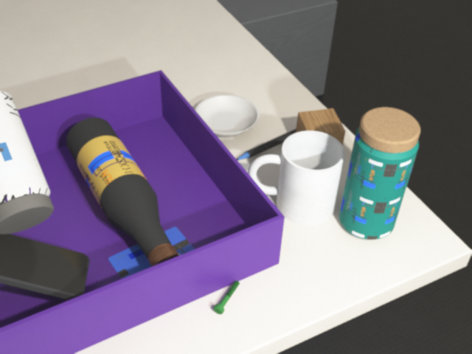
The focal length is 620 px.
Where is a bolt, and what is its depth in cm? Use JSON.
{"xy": [220, 306], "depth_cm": 62.7}
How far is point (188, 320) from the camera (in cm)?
62.7
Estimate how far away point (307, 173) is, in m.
0.672
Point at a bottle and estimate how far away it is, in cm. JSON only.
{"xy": [119, 186], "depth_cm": 67.6}
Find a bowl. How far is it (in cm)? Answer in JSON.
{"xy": [228, 114], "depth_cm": 87.0}
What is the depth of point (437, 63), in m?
2.467
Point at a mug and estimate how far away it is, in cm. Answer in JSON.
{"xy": [302, 184], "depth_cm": 68.5}
